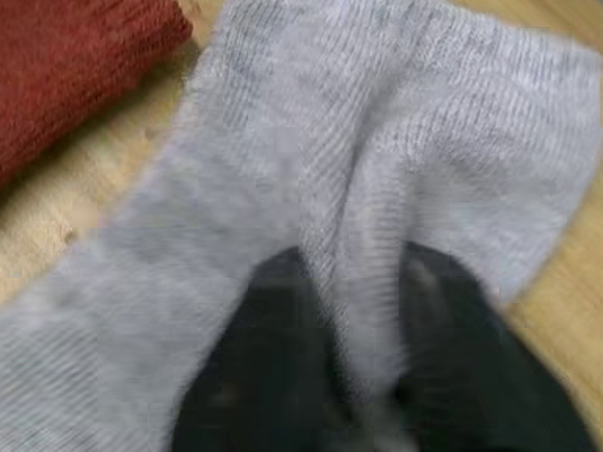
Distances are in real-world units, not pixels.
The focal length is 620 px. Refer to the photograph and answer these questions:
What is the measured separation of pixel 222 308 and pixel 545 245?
61mm

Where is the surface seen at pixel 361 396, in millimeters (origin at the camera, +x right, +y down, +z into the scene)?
(9, 25, 92)

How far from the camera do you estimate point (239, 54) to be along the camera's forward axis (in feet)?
0.352

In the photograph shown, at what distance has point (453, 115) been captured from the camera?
105mm

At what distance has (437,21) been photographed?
0.113m

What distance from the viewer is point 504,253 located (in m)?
0.109

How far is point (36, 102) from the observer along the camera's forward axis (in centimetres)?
10.7

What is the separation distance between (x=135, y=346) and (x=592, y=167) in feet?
0.297

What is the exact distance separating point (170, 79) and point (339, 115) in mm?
36

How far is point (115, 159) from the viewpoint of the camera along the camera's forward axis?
0.364 ft

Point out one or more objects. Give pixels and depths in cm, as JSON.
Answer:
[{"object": "grey sock", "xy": [314, 204], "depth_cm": 9.8}]

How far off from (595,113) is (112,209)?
9.5cm

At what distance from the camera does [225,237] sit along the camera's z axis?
10.0 centimetres

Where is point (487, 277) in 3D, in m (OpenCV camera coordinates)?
(0.032, 0.009, 0.107)

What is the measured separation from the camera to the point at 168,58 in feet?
0.384
